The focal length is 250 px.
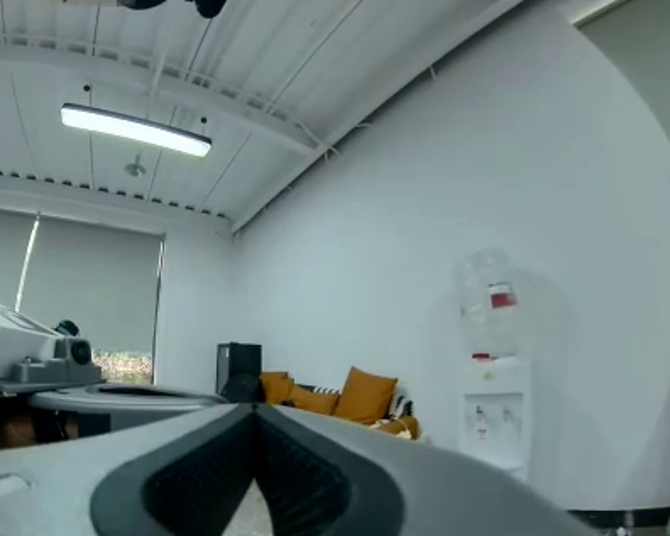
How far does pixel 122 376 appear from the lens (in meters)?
2.166

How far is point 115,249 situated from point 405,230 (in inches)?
128.77

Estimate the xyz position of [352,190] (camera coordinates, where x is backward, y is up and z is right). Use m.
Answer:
(-2.172, 0.655, 0.164)

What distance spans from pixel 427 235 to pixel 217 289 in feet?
9.032

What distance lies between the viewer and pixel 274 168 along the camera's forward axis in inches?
108.12

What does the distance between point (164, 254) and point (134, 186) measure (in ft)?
3.220

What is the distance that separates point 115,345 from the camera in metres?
2.194

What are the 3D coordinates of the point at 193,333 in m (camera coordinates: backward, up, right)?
(-2.857, -0.869, -1.777)

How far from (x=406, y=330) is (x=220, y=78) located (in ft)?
7.493

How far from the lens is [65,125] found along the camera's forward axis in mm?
1321

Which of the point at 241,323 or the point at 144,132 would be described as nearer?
the point at 144,132

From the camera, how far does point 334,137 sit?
2.197 metres

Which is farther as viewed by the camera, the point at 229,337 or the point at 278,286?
the point at 229,337

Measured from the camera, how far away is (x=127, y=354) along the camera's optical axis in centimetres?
227.3

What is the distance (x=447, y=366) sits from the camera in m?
1.423

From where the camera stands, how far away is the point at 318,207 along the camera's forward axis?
2.446 metres

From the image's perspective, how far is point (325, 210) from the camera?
7.809 feet

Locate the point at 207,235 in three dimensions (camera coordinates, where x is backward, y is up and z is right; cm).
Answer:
(-335.1, 48.6, -182.4)

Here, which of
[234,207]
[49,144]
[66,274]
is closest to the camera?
[49,144]

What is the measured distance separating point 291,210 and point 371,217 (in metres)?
1.079

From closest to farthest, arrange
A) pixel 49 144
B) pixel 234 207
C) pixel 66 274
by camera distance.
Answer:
pixel 49 144, pixel 66 274, pixel 234 207

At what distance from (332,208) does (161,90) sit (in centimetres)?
170.1

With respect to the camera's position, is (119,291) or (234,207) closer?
(119,291)
